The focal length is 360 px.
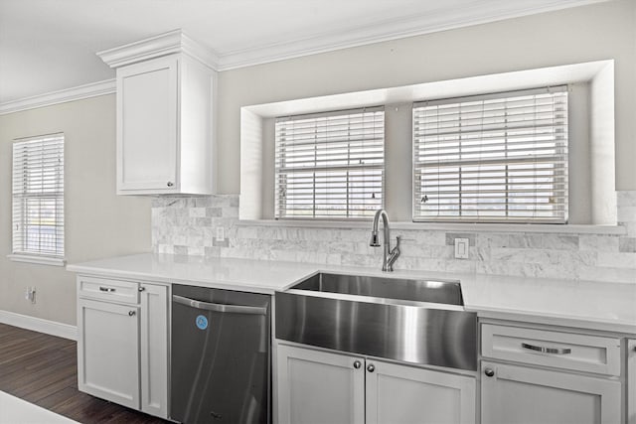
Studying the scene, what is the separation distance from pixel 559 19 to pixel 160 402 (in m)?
3.05

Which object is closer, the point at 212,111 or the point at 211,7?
the point at 211,7

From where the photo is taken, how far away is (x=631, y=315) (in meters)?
1.32

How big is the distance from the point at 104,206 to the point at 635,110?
393cm

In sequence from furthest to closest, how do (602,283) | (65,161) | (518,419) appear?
(65,161)
(602,283)
(518,419)

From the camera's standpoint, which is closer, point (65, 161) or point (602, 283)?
point (602, 283)

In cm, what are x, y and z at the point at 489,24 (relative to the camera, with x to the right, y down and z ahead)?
(97, -106, 206)

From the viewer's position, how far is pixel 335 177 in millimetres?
2654

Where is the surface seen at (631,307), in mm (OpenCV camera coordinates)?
(1215, 370, 1412)

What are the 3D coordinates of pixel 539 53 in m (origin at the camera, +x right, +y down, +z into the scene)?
(1.19, -0.86, 1.96)

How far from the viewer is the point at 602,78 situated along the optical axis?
1907mm

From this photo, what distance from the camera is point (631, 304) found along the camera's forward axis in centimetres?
146

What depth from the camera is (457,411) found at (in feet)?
4.83

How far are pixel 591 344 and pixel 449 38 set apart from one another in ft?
5.66

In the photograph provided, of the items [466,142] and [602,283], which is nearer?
[602,283]

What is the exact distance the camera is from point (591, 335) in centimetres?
131

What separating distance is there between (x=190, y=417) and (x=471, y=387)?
1.48 metres

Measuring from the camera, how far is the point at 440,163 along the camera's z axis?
233 centimetres

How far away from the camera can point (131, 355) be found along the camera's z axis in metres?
2.16

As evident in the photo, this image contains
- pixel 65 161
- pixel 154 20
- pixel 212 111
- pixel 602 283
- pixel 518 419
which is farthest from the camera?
pixel 65 161

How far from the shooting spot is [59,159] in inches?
145

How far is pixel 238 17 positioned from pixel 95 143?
208cm

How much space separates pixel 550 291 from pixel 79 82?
3.97 m
